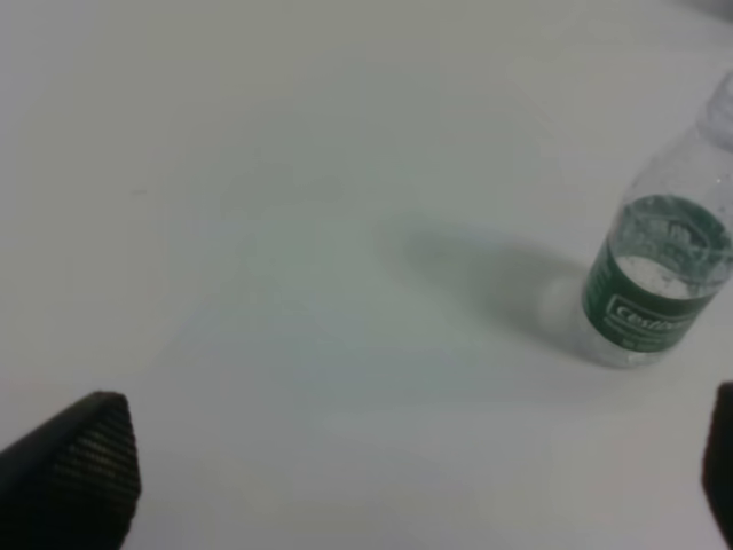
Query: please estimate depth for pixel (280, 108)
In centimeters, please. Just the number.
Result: 53.4
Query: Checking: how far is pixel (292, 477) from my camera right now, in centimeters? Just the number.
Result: 35.4
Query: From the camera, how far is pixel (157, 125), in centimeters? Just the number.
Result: 52.3
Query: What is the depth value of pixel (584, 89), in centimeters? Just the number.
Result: 54.3
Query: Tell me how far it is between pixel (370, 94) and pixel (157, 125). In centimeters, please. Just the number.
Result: 16.3
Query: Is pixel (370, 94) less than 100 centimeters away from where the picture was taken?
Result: Yes.
